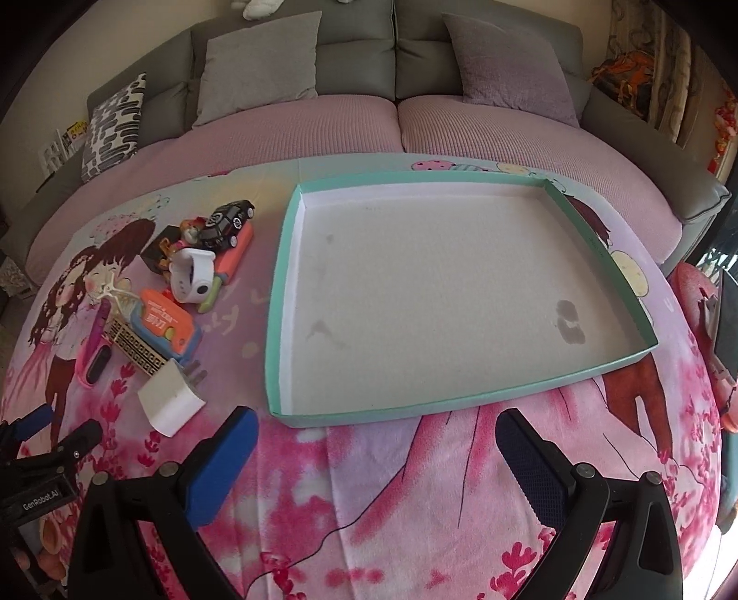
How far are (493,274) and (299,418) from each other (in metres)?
0.182

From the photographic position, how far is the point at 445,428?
0.154 m

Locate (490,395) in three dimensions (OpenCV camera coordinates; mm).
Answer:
(64, 49, 135)

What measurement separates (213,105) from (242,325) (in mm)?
822

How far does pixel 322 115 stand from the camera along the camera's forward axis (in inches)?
21.23

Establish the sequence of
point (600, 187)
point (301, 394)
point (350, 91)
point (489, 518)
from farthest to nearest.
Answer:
point (350, 91) → point (600, 187) → point (301, 394) → point (489, 518)

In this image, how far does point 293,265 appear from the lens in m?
0.234

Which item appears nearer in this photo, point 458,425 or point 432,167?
point 458,425

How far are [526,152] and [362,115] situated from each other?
355mm

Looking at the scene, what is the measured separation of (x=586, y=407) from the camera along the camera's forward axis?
0.484 ft

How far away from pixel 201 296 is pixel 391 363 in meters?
0.161

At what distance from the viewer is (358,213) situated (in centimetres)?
27.6

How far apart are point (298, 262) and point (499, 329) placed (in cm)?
17.0

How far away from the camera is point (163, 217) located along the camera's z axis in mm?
319

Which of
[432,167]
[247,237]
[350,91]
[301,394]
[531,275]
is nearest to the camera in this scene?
[301,394]

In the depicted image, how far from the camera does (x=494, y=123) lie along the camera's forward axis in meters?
0.484

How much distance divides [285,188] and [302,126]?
0.281 m

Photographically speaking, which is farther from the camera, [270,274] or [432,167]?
[432,167]

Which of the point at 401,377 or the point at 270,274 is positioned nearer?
the point at 401,377

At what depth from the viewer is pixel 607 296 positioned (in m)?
0.198

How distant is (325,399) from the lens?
0.552 feet

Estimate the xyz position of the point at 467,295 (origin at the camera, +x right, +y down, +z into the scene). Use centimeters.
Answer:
(7.4, -0.4, 20.8)

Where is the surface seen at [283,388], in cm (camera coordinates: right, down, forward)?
(-5.4, 5.5, 16.7)
